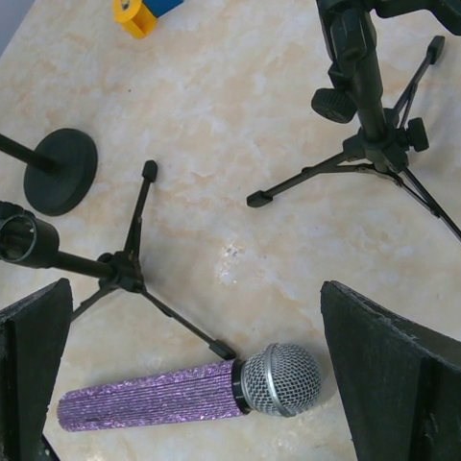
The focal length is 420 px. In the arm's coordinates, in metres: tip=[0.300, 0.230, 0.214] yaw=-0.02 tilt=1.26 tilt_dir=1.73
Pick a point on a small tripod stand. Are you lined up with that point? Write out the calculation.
Small tripod stand: at (12, 237)
Where the gripper would land if lowered straight down: (319, 339)
Gap right in the picture ~ -0.127 m
Gap up in the picture ~ 0.045 m
Picture right, in the arm's axes = (cos(yaw), sin(yaw)) = (cos(-0.02), sin(-0.02)) = (1.000, -0.020)
Picture up, in the arm's axes = (-sin(yaw), cos(yaw)) = (0.020, 1.000)
Move = gap right * picture right + gap up * picture up = -0.127 * (1.000, -0.020) + 0.045 * (0.020, 1.000) = (-0.126, 0.048) m
Target = tip + move = (0.300, 0.230) + (-0.126, 0.048) = (0.174, 0.278) m
Length of the move = sqrt((-0.126)**2 + 0.048**2) = 0.135 m
Lined up (within 0.02 m)? 0.135 >= 0.02, so no
